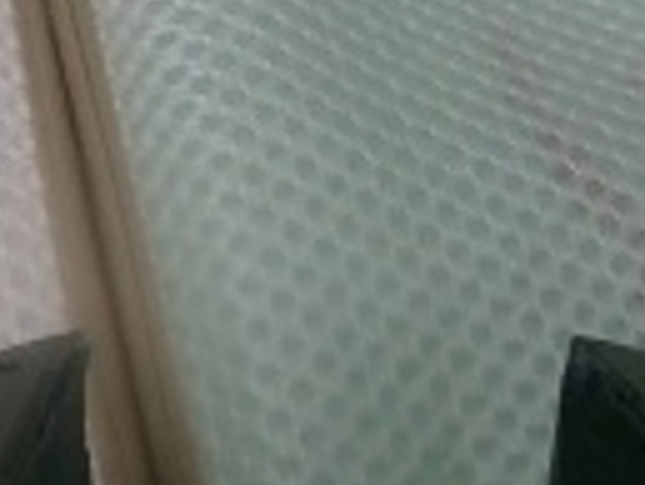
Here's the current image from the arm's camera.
How far away does point [532, 362] sit from the point where this was shot?
Options: 9.0 cm | 12.8 cm
Answer: 12.8 cm
Judging from the image, how far is point [532, 362] from point [627, 337] (centimetres)?
Answer: 1.4 cm
Distance of point [627, 337] from the lens?
Options: 13.5 cm | 4.8 cm | 8.0 cm
Answer: 13.5 cm
Can you estimate how far point [282, 207] is from point [632, 92]?
Options: 5.4 cm | 2.3 cm | 3.5 cm | 8.3 cm
Answer: 5.4 cm
how far point [62, 52] from point [452, 127]
Options: 3.2 cm | 1.9 cm | 5.5 cm | 1.1 cm
Answer: 5.5 cm
